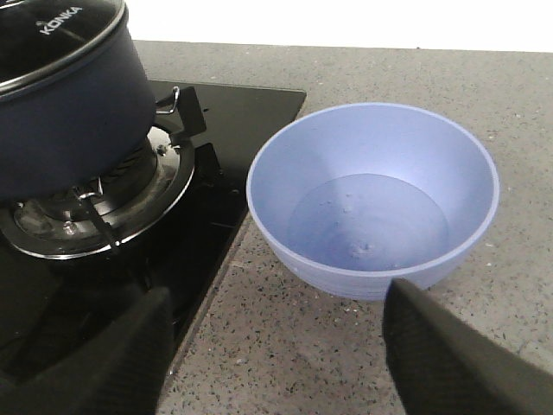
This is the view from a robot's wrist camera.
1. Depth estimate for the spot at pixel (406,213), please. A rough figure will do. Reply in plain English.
The z-distance from the camera to the spot at pixel (406,213) is 12 in.
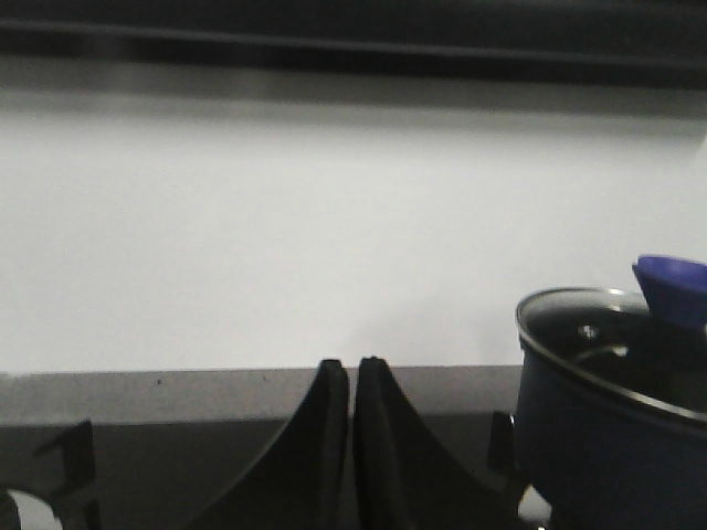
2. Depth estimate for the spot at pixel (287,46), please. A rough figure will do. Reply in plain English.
The z-distance from the camera to the spot at pixel (287,46) is 17 in.
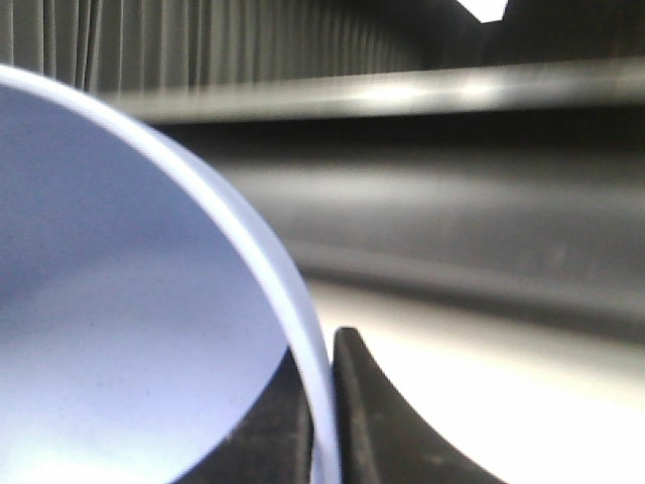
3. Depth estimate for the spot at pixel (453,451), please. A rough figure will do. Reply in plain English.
The z-distance from the camera to the spot at pixel (453,451) is 3 in.
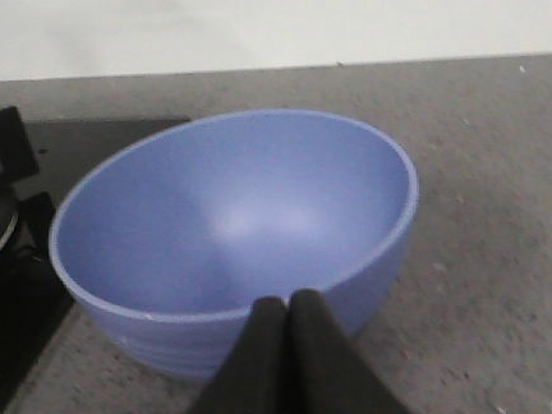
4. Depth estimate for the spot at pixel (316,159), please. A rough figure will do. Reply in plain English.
The z-distance from the camera to the spot at pixel (316,159) is 12 in.
